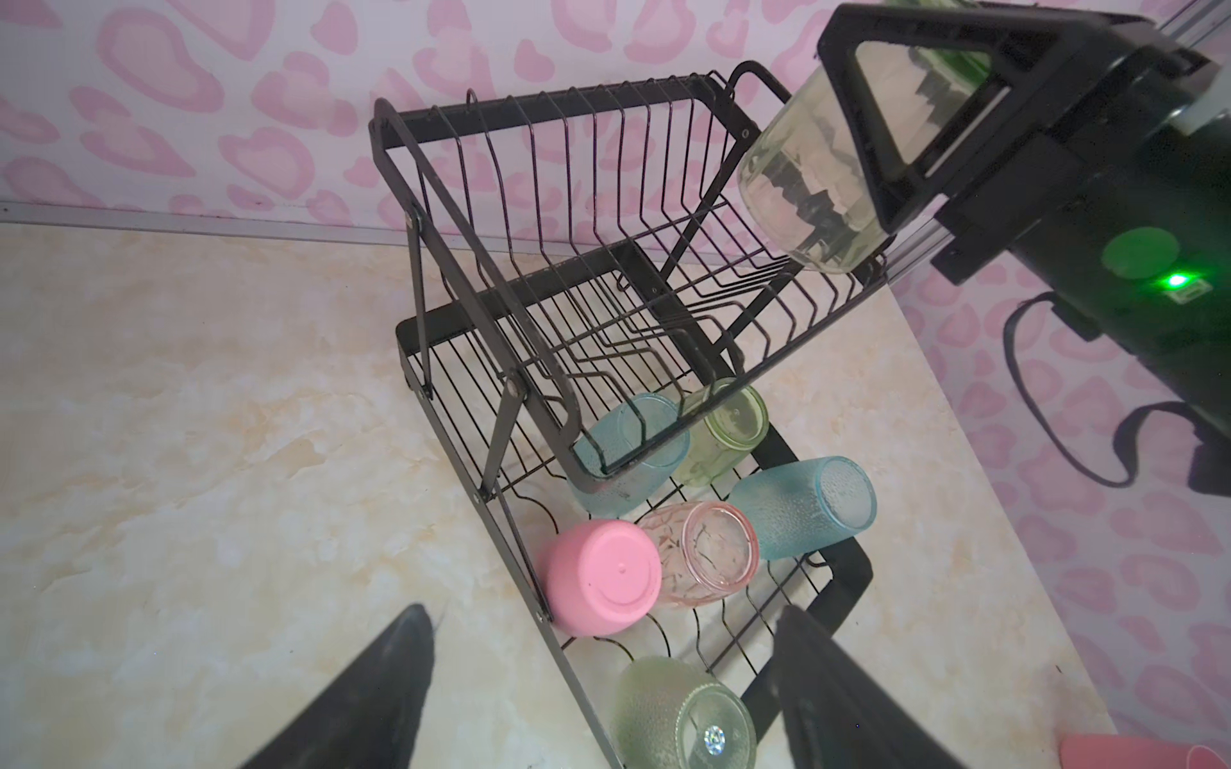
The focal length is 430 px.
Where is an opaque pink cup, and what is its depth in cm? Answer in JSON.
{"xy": [600, 570], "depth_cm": 27.3}
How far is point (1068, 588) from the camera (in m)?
0.584
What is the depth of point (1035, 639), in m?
0.517
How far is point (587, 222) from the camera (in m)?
0.556
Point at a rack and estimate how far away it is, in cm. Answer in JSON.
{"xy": [664, 305], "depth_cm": 49.9}
